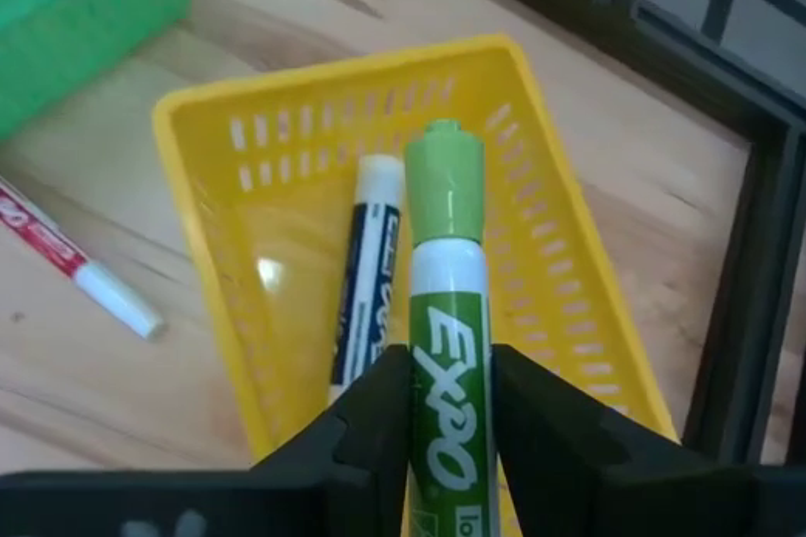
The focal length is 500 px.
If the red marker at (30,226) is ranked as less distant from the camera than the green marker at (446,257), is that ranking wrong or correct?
Wrong.
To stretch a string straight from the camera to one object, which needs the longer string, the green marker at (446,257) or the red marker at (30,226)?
The red marker.
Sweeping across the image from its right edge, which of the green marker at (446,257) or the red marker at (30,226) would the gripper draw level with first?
The green marker.
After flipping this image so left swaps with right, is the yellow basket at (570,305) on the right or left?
Left.
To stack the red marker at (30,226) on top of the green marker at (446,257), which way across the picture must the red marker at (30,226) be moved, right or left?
Right.
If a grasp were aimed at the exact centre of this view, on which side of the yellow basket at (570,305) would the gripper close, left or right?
Left.
